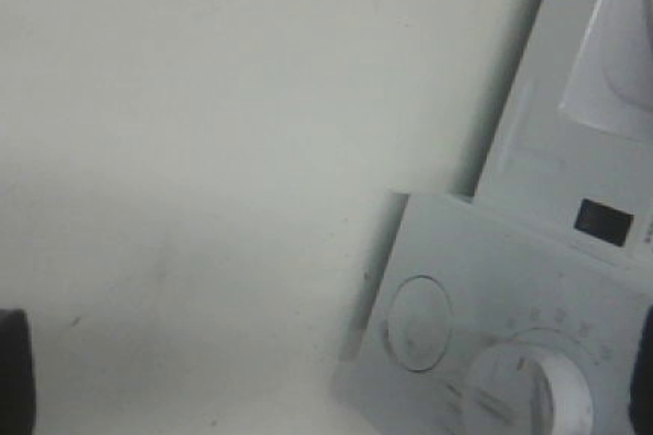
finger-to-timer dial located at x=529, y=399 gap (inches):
5
